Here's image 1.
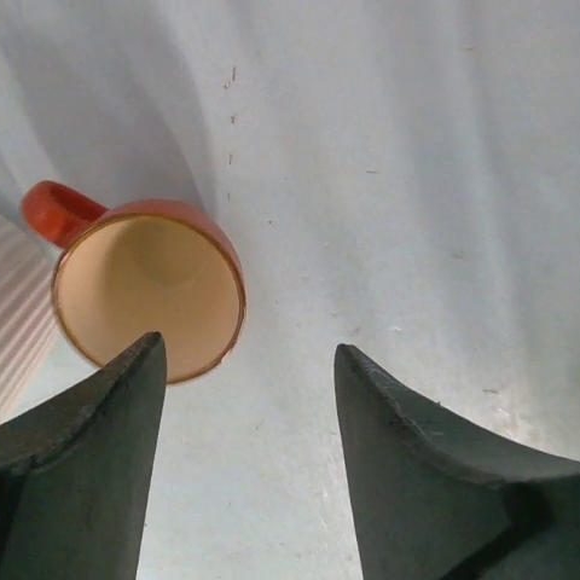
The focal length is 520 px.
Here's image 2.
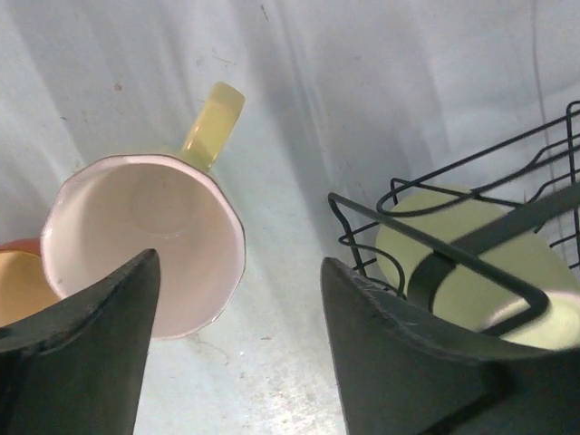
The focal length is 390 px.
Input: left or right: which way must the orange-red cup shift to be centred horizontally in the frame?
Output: right
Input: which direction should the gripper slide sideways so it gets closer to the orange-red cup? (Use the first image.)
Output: left
